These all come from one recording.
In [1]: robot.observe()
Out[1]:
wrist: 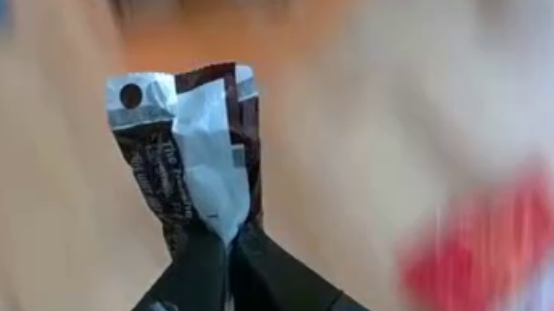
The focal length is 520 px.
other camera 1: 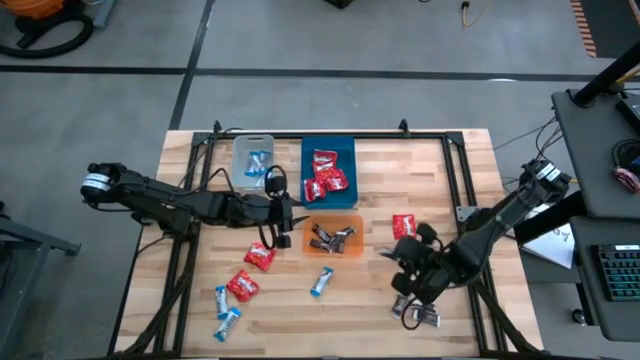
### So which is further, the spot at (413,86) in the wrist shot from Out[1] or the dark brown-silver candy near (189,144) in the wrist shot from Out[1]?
The spot at (413,86) in the wrist shot from Out[1] is deeper.

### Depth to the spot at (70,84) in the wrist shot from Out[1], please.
Depth: 24.7 cm.

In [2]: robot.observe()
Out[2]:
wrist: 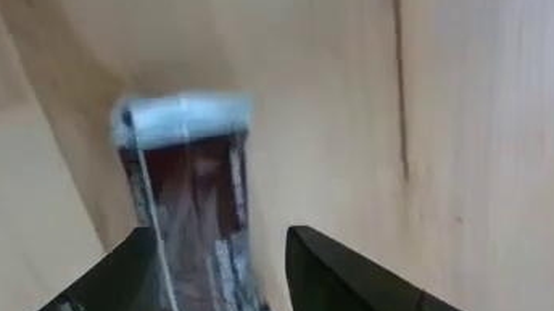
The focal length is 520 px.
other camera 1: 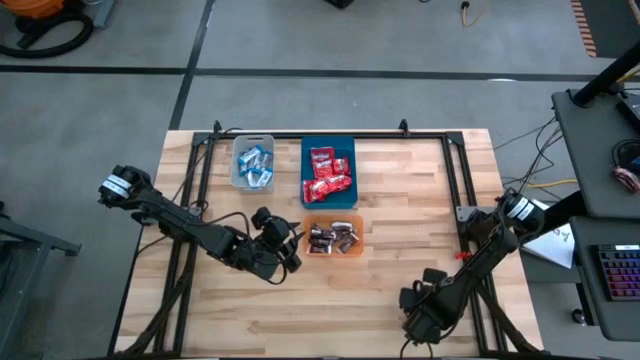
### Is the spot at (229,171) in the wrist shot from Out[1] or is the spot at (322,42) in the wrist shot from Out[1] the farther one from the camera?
The spot at (322,42) in the wrist shot from Out[1], I'd say.

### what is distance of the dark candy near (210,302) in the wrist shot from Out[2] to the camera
Roughly 13.5 cm.

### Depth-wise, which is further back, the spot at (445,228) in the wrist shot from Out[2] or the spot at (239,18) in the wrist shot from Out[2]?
The farther one is the spot at (445,228) in the wrist shot from Out[2].

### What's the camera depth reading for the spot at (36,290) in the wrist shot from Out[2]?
Approximately 13.8 cm.

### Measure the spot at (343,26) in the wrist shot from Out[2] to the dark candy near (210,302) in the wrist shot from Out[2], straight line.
Roughly 7.6 cm in a straight line.

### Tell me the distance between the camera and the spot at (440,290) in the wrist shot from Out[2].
It's roughly 16.4 cm from the lens.

